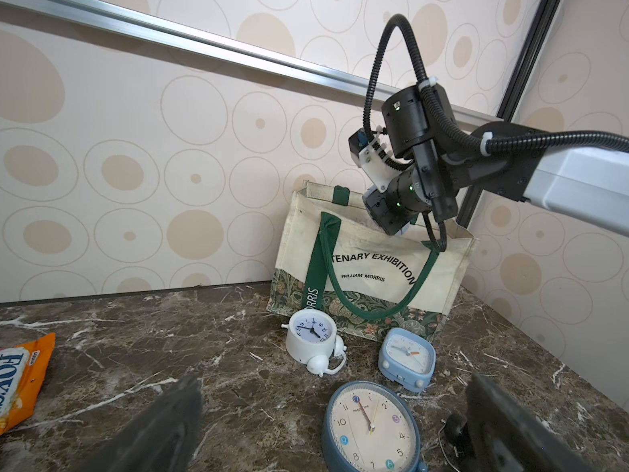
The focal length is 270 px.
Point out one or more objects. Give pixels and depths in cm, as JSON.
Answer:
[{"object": "cream canvas bag", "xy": [369, 264], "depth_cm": 45.8}, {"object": "round blue clock", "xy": [371, 430], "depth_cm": 33.8}]

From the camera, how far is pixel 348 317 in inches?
20.76

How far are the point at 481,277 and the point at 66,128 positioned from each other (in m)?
1.01

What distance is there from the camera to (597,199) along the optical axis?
19.8 centimetres

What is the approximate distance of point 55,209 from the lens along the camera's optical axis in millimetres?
475

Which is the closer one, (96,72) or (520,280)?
(96,72)

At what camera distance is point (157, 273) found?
0.58 m

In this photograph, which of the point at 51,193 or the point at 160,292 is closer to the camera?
the point at 51,193

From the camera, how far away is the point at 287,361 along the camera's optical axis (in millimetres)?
451

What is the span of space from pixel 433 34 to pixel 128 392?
818 mm

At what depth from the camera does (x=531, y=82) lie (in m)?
0.67

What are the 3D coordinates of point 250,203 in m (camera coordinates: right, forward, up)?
(-0.136, 0.593, 0.066)

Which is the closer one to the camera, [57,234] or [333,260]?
[333,260]

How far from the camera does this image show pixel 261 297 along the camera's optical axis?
23.07 inches

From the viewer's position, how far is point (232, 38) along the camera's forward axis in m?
0.46

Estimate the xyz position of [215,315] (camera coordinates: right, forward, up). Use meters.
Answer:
(-0.184, 0.519, -0.140)

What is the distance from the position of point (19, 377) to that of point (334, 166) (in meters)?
0.58

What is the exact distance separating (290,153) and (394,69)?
0.29m
